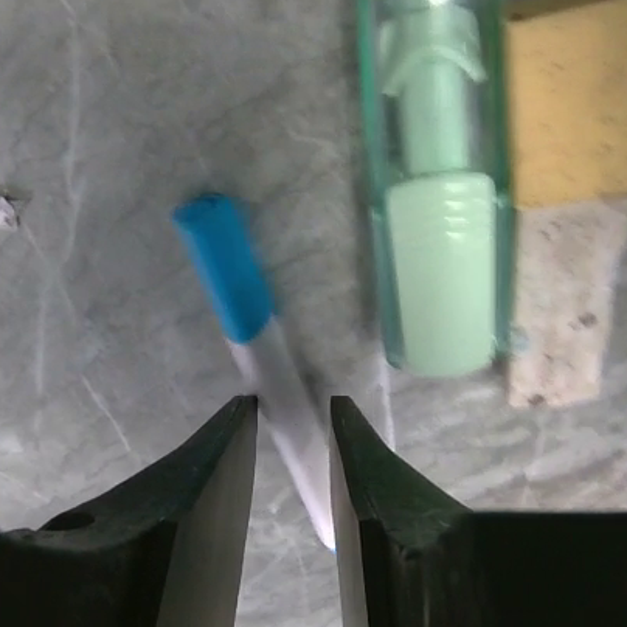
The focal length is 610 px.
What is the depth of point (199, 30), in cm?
10.2
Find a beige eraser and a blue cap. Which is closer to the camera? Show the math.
Beige eraser: at (584, 38), depth ≈ 9.0 cm
Blue cap: at (211, 225), depth ≈ 11.8 cm
Depths: 9.0 < 11.8
Closer: beige eraser
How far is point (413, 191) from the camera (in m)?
0.107
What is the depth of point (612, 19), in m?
0.088
